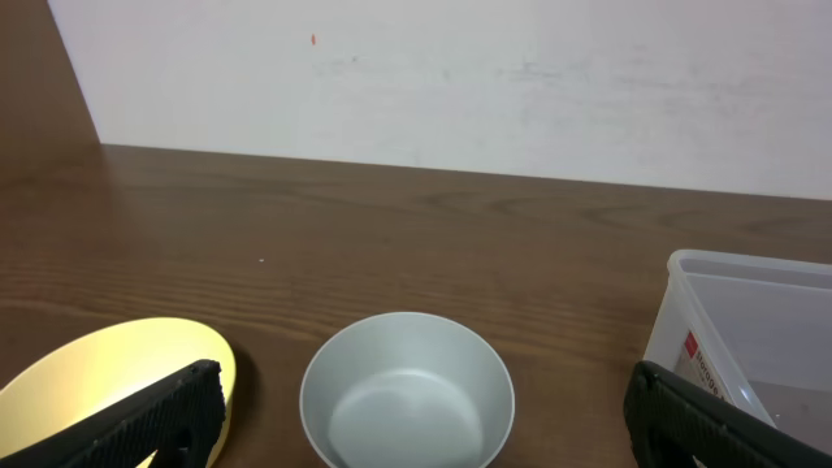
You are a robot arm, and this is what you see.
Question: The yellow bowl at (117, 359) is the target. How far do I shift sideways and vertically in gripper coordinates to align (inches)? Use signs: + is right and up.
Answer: -7.6, -4.6

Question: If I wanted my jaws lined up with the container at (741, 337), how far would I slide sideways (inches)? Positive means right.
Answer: 9.0

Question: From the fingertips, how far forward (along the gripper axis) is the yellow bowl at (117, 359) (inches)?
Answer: 5.3

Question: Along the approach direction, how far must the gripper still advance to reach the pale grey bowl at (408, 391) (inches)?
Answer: 5.5

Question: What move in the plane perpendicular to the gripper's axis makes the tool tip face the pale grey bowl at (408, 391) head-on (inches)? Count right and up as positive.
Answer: -0.2, -5.9

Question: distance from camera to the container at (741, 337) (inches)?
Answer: 11.6

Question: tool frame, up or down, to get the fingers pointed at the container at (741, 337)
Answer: down

